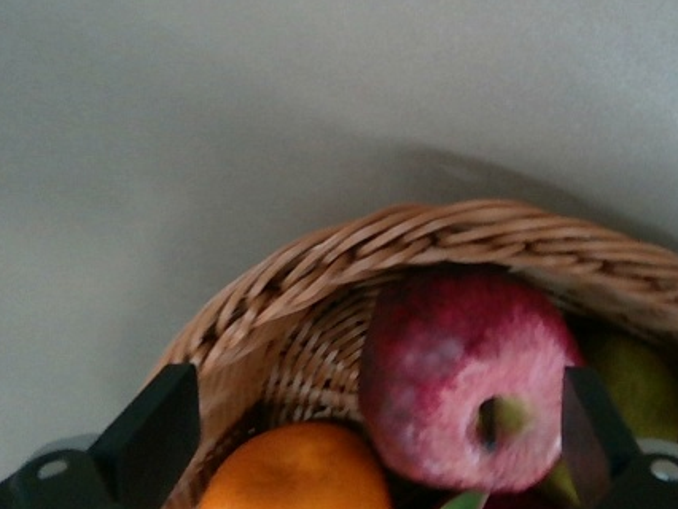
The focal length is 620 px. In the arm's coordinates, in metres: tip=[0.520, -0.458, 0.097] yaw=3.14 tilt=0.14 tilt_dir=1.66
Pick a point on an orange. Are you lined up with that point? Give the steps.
Orange: at (295, 487)
Spot straight below the gripper: (384, 352)
Offset right in the picture ≈ -0.035 m
Offset up in the picture ≈ -0.062 m
Picture right, in the arm's axes = (cos(yaw), sin(yaw)) = (cos(3.14), sin(3.14)) = (-1.000, 0.002)
Picture up, in the arm's axes = (-sin(yaw), cos(yaw)) = (-0.002, -1.000)
Move = offset right × picture right + offset up × picture up = -0.035 × (-1.000, 0.002) + (-0.062) × (-0.002, -1.000) = (0.035, 0.062) m
Goal = tip + move = (0.520, -0.458) + (0.035, 0.062) = (0.555, -0.396) m
Distance to move = √(0.035² + 0.062²) = 0.071 m
Lined up (within 0.02 m)? 0.071 ≥ 0.02, so no
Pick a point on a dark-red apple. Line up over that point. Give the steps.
Dark-red apple: at (470, 377)
Spot straight below the gripper: (384, 352)
Offset right in the picture ≈ 0.025 m
Offset up in the picture ≈ -0.003 m
Picture right, in the arm's axes = (cos(yaw), sin(yaw)) = (cos(3.14), sin(3.14)) = (-1.000, 0.002)
Picture up, in the arm's axes = (-sin(yaw), cos(yaw)) = (-0.002, -1.000)
Move = offset right × picture right + offset up × picture up = 0.025 × (-1.000, 0.002) + (-0.003) × (-0.002, -1.000) = (-0.025, 0.003) m
Goal = tip + move = (0.520, -0.458) + (-0.025, 0.003) = (0.495, -0.455) m
Distance to move = √((-0.025)² + 0.003²) = 0.025 m
Already lined up (within 0.02 m)? 0.025 ≥ 0.02, so no
